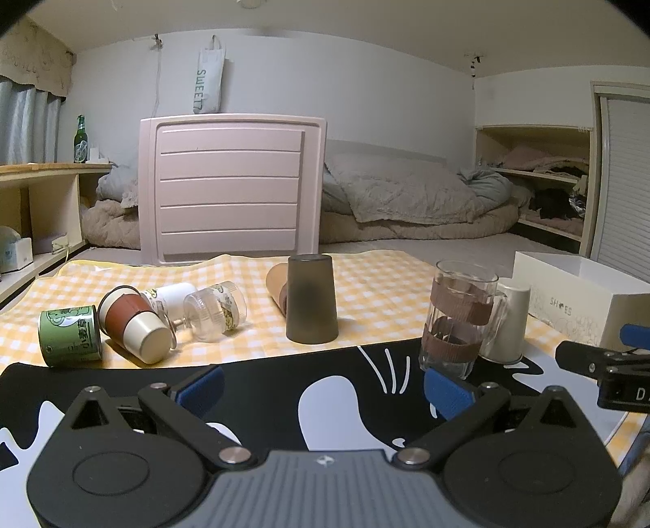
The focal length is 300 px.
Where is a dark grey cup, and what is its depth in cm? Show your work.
Position in the image: (312, 299)
Edges: (312, 254), (312, 344)
Apparent size = 344 - 254 = 90 px
Real size ≈ 12.2 cm
Distance from the camera = focal length · real size / apparent size = 300 · 12.2 / 90 = 40.7 cm
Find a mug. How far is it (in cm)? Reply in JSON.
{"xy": [459, 321], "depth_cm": 30.5}
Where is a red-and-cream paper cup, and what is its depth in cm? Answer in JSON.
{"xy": [136, 325], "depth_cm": 32.9}
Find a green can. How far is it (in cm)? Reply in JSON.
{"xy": [69, 335], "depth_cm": 26.9}
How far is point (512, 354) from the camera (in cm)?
35.8
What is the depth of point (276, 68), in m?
1.092
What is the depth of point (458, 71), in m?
1.301
